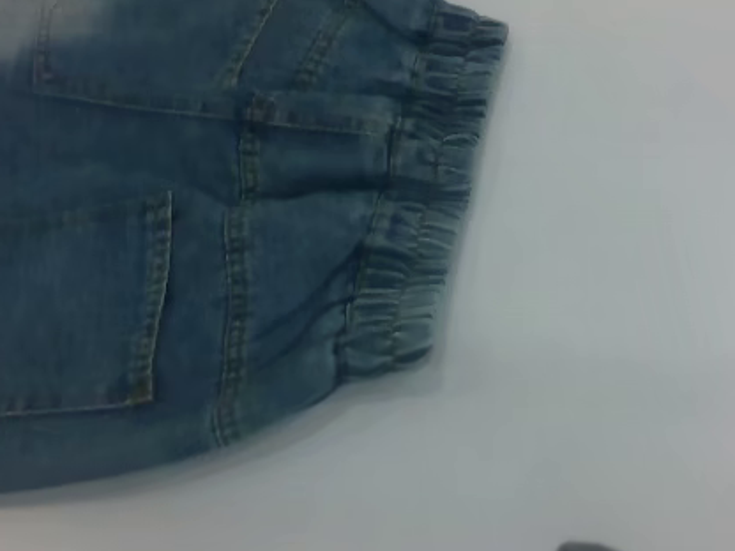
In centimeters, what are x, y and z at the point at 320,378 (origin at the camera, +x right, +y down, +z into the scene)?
(-2.0, 4.4, 45.4)

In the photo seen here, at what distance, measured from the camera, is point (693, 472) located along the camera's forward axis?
1.381ft

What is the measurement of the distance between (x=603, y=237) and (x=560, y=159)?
0.049 metres

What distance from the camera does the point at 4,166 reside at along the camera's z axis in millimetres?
548

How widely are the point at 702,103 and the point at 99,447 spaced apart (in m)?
0.324

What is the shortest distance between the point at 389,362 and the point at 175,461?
0.098 meters

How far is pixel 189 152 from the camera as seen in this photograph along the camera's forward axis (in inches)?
20.98

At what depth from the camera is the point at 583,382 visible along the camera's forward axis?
1.472 ft

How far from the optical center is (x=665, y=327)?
1.506ft

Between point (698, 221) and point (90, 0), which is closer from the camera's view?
point (698, 221)

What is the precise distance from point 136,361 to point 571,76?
0.255 metres

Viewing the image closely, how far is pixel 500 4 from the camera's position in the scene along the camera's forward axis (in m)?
0.577

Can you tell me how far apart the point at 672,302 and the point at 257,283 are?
0.183 meters

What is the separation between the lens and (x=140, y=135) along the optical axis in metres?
0.546

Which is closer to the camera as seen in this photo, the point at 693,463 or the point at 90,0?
the point at 693,463

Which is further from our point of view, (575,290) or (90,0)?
(90,0)

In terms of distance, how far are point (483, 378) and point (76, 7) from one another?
1.049ft

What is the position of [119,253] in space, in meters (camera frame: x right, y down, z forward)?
(-0.116, -0.010, 0.506)

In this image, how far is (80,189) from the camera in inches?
20.97

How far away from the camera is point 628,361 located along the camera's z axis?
1.484 ft

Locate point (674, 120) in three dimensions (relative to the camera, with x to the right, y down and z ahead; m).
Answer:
(0.148, -0.074, 0.521)
